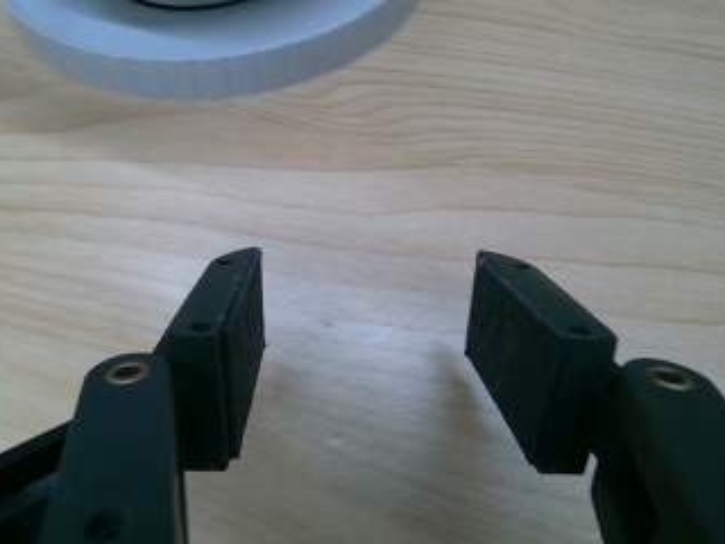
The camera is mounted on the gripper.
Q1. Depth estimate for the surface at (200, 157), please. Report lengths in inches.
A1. 5.8 in.

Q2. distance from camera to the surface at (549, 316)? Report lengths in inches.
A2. 2.9 in.

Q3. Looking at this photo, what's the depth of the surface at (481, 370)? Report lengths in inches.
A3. 4.1 in.

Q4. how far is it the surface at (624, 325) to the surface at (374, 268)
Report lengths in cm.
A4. 6.2 cm.

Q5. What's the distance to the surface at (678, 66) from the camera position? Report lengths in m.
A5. 0.175 m.

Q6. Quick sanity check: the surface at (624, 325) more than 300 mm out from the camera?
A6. No.

